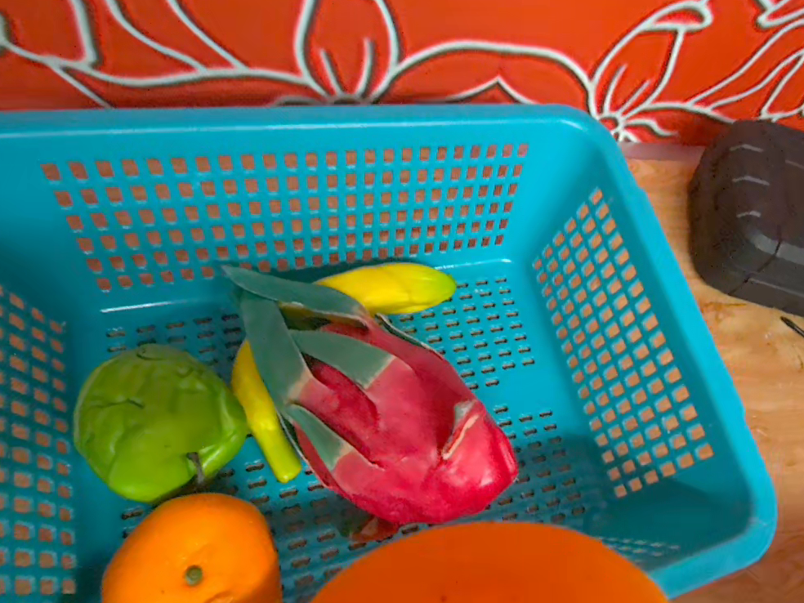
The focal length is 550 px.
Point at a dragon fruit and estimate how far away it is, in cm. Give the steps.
Pixel: (403, 445)
Opposite edges: (295, 437), (414, 342)
Size in pixels = √((414 - 295)² + (437 - 342)²) = 152 px
Actual size ≈ 7.2 cm
Distance = focal length × actual size / size in pixels = 550 × 7.2 / 152 = 26.1 cm
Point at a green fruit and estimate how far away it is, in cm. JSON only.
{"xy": [158, 415], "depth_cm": 24.1}
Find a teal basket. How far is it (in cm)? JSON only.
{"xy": [55, 231], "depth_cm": 26.8}
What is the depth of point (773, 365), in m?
0.447
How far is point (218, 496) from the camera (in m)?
0.258
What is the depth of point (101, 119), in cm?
24.9
